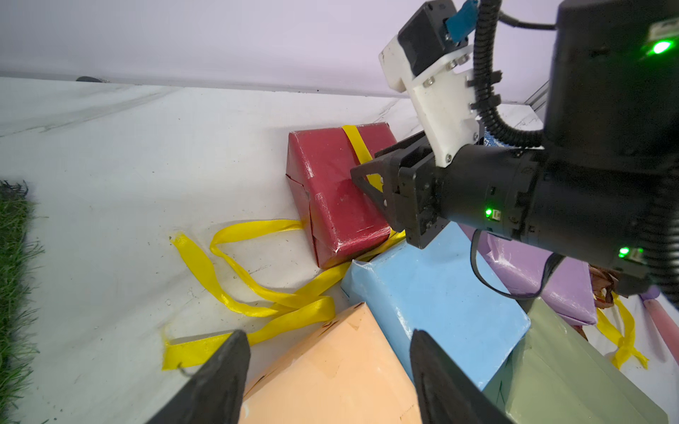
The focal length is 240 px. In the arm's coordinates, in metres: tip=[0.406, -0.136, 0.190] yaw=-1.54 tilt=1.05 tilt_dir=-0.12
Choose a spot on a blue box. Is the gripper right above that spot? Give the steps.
Blue box: at (421, 289)
Where the gripper would land: (298, 355)
Error right in the image ≈ 0.106 m
Error up in the image ≈ 0.050 m
Image right, in the arm's axes = (cos(yaw), sin(yaw)) = (cos(-1.54), sin(-1.54)) = (0.031, -1.000)
Image up, in the arm's axes = (-sin(yaw), cos(yaw)) = (1.000, 0.031)
Move = error right · image right + error up · image up = 0.106 · (0.031, -1.000) + 0.050 · (1.000, 0.031) = (0.053, -0.104) m
Goal = tip + move = (0.406, -0.136) + (0.053, -0.104) = (0.459, -0.240) m
Distance to move = √(0.053² + (-0.104)²) = 0.117 m
Lined up (within 0.02 m)? 0.117 ≥ 0.02, so no
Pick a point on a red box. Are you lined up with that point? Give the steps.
Red box: at (345, 224)
Where the gripper would land: (298, 355)
Error right in the image ≈ 0.035 m
Error up in the image ≈ 0.103 m
Image right, in the arm's axes = (cos(yaw), sin(yaw)) = (cos(-1.54), sin(-1.54)) = (0.031, -1.000)
Image up, in the arm's axes = (-sin(yaw), cos(yaw)) = (1.000, 0.031)
Move = error right · image right + error up · image up = 0.035 · (0.031, -1.000) + 0.103 · (1.000, 0.031) = (0.104, -0.032) m
Goal = tip + move = (0.406, -0.136) + (0.104, -0.032) = (0.510, -0.168) m
Distance to move = √(0.104² + (-0.032)²) = 0.109 m
Lined up (within 0.02 m)? 0.109 ≥ 0.02, so no
